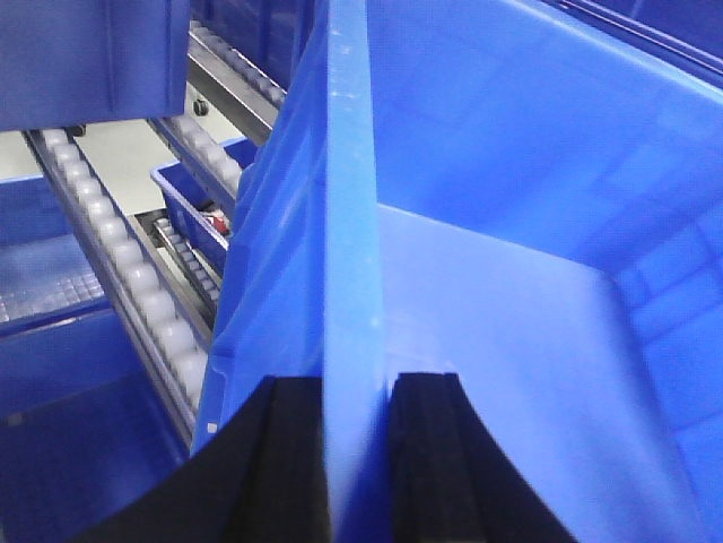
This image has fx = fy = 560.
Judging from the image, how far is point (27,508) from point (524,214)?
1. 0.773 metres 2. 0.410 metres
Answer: 1
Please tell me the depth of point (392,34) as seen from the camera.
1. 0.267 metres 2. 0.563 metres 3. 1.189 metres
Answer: 1
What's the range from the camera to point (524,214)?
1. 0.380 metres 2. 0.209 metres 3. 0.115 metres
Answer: 1
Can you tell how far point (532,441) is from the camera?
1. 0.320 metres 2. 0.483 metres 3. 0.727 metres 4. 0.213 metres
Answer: 1
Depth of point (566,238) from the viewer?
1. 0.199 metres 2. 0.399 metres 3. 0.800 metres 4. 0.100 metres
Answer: 2
